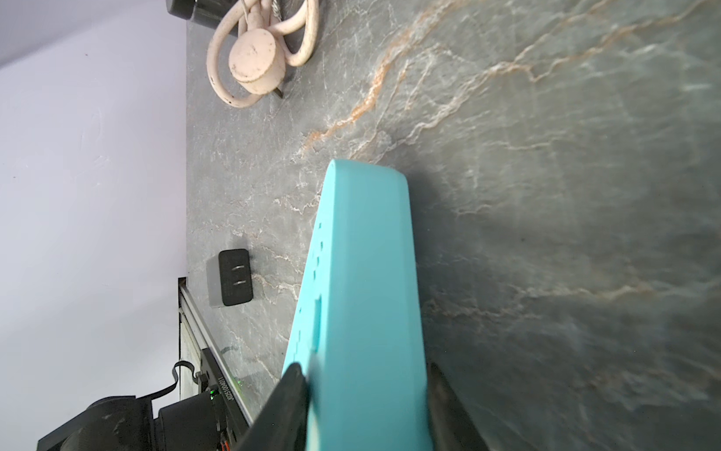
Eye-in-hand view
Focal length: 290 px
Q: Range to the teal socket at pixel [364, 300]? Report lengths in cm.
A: Roughly 9 centimeters.
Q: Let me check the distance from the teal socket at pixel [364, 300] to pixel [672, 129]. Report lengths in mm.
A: Roughly 86 millimeters.
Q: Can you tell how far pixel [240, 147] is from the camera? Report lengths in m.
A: Roughly 0.29 meters.
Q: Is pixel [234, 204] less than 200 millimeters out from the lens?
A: No.
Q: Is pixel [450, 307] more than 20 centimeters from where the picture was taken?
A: No.
